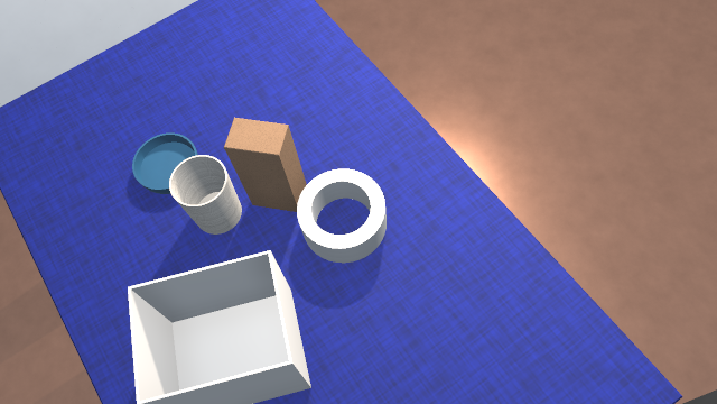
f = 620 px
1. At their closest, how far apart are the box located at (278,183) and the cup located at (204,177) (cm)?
1.1 centimeters
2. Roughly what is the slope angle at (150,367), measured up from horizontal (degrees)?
90°
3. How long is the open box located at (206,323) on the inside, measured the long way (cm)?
15.2 centimeters
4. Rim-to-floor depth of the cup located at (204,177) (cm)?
8.8 centimeters
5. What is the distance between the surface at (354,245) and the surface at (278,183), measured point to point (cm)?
12.3 centimeters
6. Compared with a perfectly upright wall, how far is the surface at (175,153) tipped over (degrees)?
90°
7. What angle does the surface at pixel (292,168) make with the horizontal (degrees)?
90°
